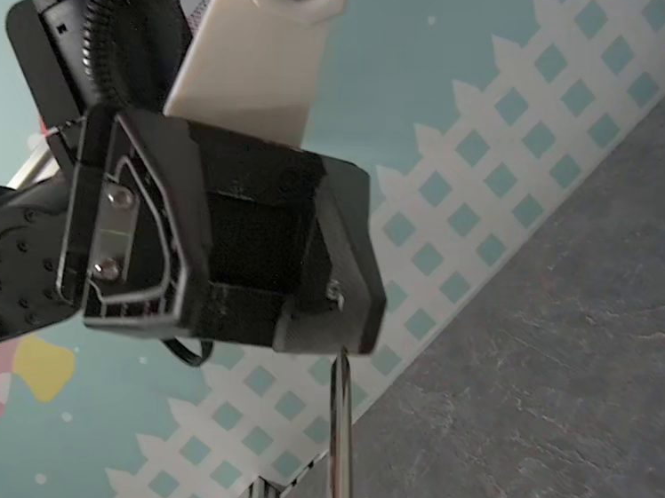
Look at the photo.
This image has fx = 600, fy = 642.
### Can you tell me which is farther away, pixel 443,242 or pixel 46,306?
pixel 443,242

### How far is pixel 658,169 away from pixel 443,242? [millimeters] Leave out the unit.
247

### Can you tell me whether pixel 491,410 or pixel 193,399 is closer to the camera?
pixel 491,410

